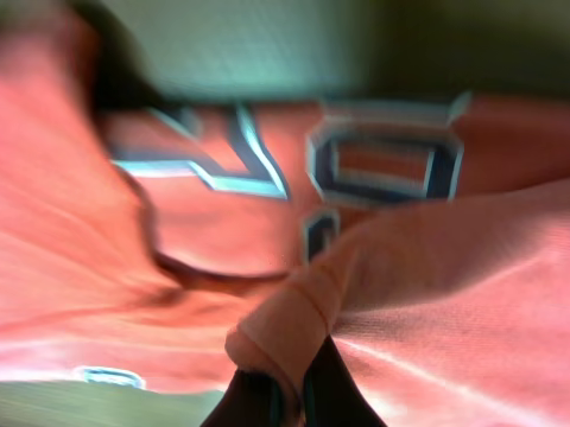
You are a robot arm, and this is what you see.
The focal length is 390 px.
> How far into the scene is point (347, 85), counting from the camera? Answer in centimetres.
About 12.7 centimetres.
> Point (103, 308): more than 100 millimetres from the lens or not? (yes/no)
Yes.
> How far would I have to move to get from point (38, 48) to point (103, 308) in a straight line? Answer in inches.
About 4.3 inches.
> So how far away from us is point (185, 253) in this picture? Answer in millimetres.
About 161 millimetres.
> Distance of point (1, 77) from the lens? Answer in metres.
About 0.120 metres.
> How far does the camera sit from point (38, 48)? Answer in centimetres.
About 11.6 centimetres.
